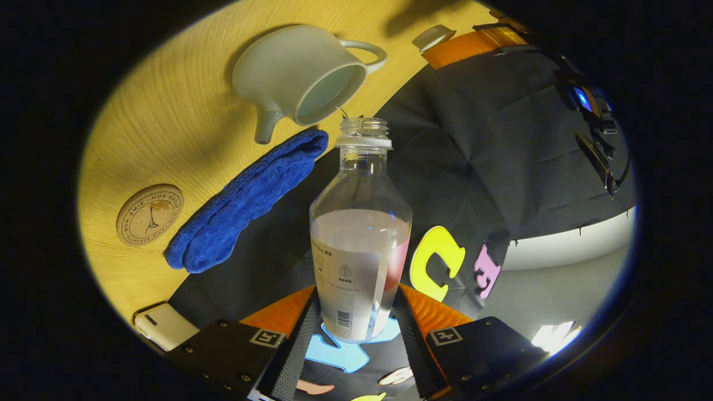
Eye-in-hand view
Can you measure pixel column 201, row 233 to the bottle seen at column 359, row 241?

About 10.6 inches

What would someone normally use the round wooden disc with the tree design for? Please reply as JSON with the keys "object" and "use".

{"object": "coaster", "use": "resting a cup or other drink on to protect the table"}

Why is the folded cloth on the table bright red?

The folded cloth is actually blue, not red.

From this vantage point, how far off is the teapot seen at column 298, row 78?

About 3.0 inches

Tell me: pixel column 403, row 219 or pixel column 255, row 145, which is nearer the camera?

Pixel column 403, row 219

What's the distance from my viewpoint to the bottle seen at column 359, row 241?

About 3.1 inches

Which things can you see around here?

Bottle, spouted pot, cloth, coaster, colourful cut-out letters, arrow shape, gripper

